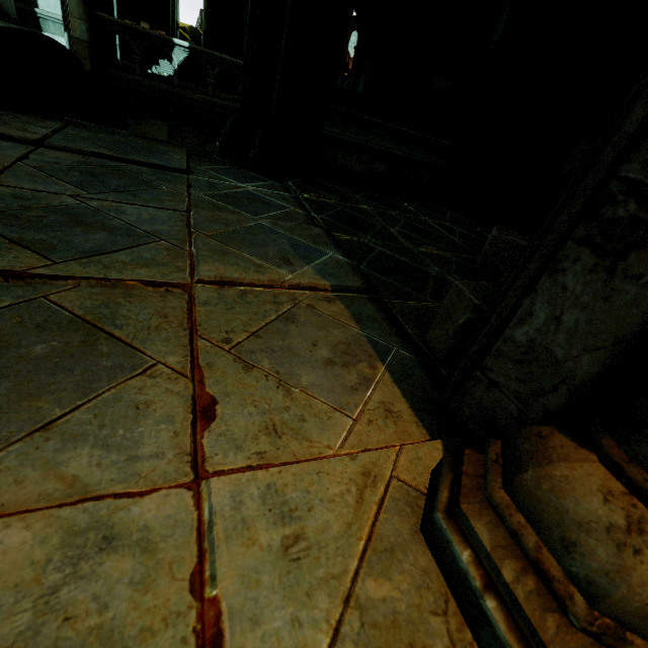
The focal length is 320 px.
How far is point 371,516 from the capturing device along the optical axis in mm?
781

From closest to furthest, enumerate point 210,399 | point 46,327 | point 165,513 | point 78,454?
point 165,513 < point 78,454 < point 210,399 < point 46,327

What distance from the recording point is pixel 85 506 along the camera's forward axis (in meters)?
0.68

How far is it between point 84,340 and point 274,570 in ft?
3.02

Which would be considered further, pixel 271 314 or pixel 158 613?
pixel 271 314

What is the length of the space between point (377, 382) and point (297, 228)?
1428 millimetres

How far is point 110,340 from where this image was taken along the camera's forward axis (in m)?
1.10

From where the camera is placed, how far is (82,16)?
8.66m

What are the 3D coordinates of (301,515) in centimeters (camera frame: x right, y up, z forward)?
(-5, -44, 74)

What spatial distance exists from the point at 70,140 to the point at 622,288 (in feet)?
11.6

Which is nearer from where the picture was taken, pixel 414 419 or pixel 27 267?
pixel 414 419

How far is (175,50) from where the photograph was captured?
32.1ft

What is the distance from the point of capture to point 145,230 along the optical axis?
1746mm

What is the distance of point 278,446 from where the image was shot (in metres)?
0.91

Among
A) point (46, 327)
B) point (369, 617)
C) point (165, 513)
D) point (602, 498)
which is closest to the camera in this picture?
point (602, 498)

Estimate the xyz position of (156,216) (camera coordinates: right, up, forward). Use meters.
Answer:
(-1.00, 0.64, 1.93)

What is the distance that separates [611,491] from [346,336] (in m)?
0.99

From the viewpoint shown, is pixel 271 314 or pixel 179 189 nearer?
pixel 271 314

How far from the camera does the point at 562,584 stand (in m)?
0.54

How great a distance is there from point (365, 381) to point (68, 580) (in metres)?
0.92

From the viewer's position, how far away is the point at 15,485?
70 centimetres

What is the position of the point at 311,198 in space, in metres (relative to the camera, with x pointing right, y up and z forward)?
(-0.12, 1.22, 3.15)

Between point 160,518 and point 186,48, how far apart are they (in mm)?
13213
